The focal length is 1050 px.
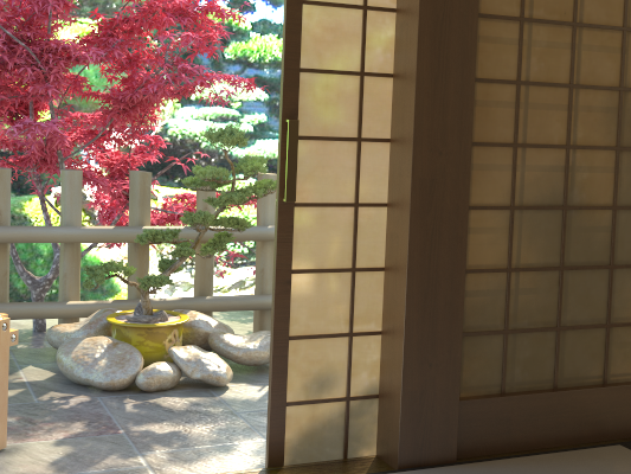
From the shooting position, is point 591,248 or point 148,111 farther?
point 148,111

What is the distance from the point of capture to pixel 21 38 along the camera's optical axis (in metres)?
6.42

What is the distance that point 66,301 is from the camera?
6.18m

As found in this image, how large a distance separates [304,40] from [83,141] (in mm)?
3634

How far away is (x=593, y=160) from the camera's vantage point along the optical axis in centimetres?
428

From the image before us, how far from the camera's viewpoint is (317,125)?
3914 millimetres

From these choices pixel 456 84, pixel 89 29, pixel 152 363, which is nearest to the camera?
pixel 456 84

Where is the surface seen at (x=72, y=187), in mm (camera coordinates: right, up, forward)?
(-1396, 288, 6165)

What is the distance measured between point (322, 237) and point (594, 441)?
58.5 inches

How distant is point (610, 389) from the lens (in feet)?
14.4

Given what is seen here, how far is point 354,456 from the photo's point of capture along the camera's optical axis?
4149 millimetres

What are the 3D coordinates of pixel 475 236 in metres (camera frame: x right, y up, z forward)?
(0.63, 0.00, 4.11)

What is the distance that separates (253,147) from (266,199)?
12.1 feet

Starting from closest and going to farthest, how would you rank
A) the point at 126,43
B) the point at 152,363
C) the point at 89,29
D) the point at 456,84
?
the point at 456,84 < the point at 152,363 < the point at 126,43 < the point at 89,29

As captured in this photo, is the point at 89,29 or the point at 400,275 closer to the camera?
the point at 400,275

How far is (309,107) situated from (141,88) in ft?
10.6

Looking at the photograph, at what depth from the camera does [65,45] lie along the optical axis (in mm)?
6174

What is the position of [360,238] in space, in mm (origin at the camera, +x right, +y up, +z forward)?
(174, -6, 4039)

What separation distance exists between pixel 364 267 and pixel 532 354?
82 centimetres

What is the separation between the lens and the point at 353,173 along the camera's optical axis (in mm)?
3994

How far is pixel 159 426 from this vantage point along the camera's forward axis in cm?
481

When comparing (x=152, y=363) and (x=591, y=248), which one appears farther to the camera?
(x=152, y=363)

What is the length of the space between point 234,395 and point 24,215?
16.2ft
